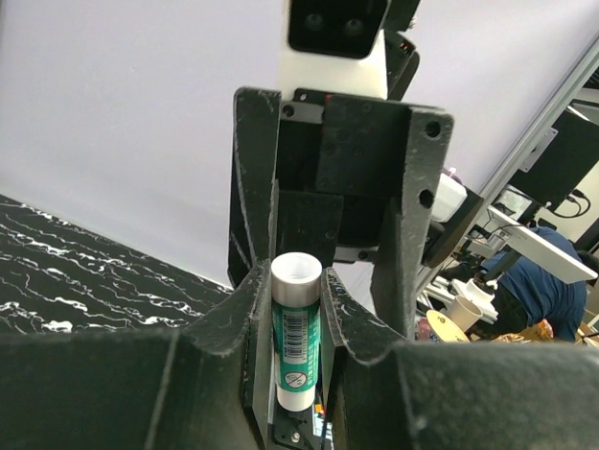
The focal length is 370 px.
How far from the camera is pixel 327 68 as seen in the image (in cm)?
19.2

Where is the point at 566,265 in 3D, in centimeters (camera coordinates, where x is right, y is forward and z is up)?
(70.3, 96.4, -10.6)

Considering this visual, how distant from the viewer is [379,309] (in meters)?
0.185

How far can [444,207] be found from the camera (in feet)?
1.587

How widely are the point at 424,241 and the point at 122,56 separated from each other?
753 millimetres

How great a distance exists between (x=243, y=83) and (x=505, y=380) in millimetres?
777

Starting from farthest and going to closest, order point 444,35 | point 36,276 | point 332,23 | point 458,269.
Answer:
1. point 458,269
2. point 444,35
3. point 36,276
4. point 332,23

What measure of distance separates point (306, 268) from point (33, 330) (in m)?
0.579

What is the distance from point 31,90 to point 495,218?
1143mm

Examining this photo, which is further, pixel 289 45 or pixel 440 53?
pixel 440 53

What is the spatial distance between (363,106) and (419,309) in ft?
3.793

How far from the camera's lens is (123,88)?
29.23 inches

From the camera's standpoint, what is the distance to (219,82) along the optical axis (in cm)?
73.9

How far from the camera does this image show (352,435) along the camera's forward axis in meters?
0.062

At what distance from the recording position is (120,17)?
0.692 meters

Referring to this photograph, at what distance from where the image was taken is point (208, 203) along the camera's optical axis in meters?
0.843

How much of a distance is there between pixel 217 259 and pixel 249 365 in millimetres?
823

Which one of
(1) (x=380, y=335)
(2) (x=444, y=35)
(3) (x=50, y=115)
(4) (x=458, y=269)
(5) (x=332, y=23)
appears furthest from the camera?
(4) (x=458, y=269)

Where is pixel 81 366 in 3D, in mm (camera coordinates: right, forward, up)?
(-19, 32, -12)

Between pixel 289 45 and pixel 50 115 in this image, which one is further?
pixel 50 115

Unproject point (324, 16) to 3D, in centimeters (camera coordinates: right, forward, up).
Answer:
(1.1, 16.8, 9.4)

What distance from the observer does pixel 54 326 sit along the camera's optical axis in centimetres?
56.6

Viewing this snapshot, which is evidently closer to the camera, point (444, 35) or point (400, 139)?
point (400, 139)
